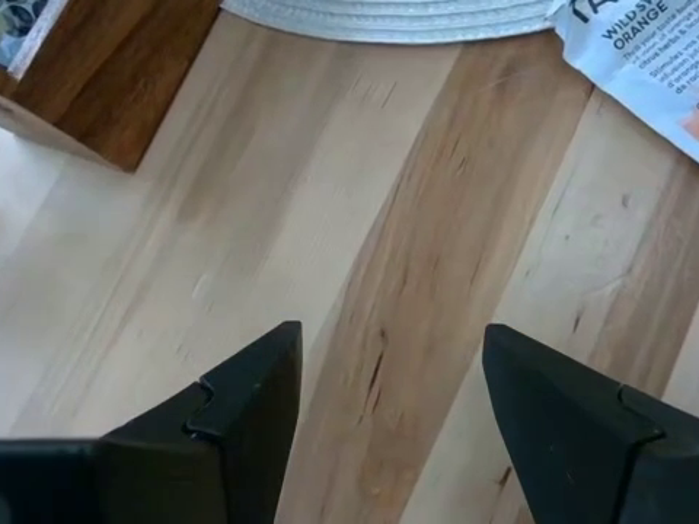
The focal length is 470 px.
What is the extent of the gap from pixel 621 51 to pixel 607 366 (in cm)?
9.2

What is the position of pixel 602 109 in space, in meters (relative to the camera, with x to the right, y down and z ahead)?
(0.074, -0.045, 0.136)

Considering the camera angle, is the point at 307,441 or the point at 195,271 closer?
the point at 307,441

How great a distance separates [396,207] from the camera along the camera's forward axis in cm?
14.8

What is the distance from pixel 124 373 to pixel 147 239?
48 millimetres

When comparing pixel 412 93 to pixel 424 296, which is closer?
pixel 424 296

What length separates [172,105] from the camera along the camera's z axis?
18.8 cm

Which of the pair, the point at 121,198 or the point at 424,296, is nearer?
the point at 424,296

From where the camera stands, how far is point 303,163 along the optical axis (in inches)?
6.40

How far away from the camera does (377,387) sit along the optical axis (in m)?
0.13

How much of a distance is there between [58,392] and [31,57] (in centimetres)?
11.0

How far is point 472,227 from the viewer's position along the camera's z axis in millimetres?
138

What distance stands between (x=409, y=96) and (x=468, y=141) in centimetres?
2.7

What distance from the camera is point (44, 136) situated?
177mm

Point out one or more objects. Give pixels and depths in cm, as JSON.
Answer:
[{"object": "white-and-orange sachet", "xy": [676, 88], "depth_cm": 12.9}]

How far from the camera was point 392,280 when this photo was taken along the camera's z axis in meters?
0.14

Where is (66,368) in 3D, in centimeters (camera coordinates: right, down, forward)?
(-10.1, 3.8, 16.8)

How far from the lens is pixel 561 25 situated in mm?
146
